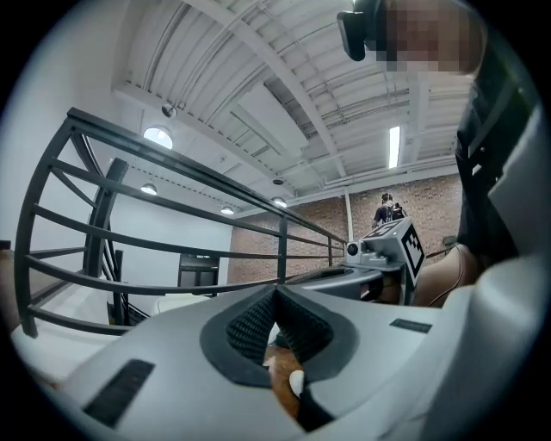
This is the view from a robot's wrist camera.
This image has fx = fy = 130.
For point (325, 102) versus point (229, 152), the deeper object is point (229, 152).
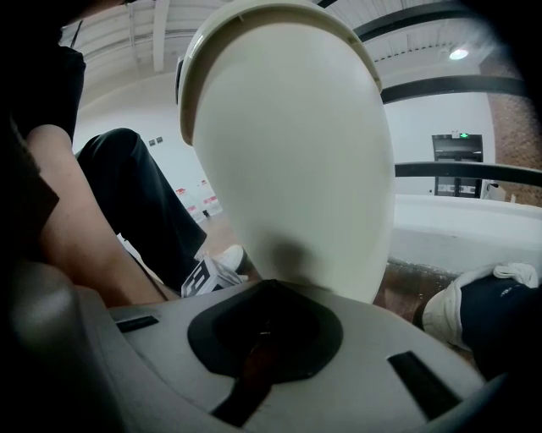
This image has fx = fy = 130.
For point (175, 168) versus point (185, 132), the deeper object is point (175, 168).
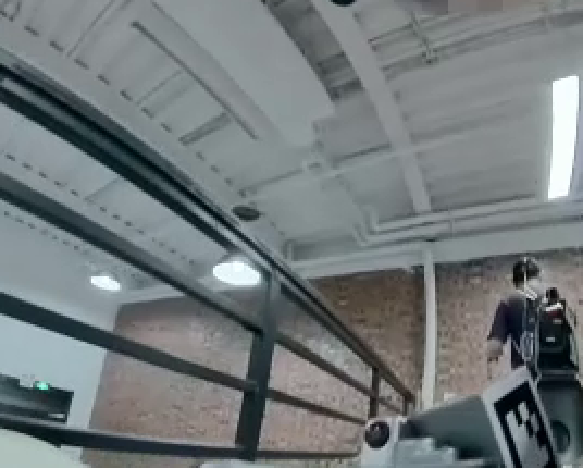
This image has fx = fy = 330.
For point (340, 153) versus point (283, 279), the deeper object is point (340, 153).
